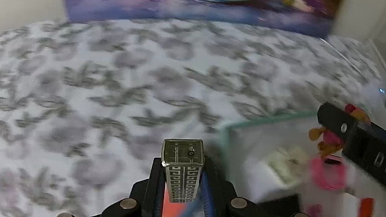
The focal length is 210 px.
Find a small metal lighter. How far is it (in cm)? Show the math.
Pixel: (183, 169)
Edges: (165, 171), (202, 171)
Span in pixels = 202 − 165 = 37 px
Actual span ≈ 1.9 cm
Depth = focal length × actual span ÷ span in pixels = 210 × 1.9 ÷ 37 = 10.8 cm
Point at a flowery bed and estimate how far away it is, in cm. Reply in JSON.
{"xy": [44, 114], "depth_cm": 27.7}
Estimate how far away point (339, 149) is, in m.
0.14
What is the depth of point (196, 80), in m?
0.31
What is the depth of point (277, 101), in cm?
30.0
